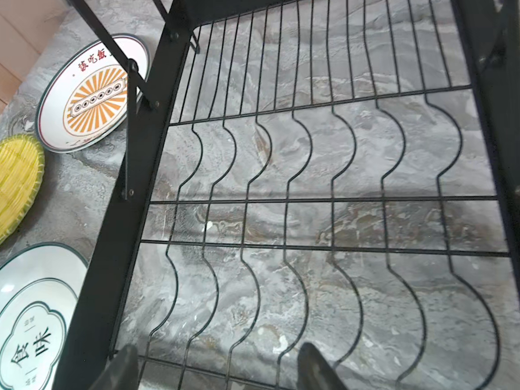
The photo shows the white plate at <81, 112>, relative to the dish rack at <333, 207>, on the left.
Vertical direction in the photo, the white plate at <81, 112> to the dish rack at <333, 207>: down.
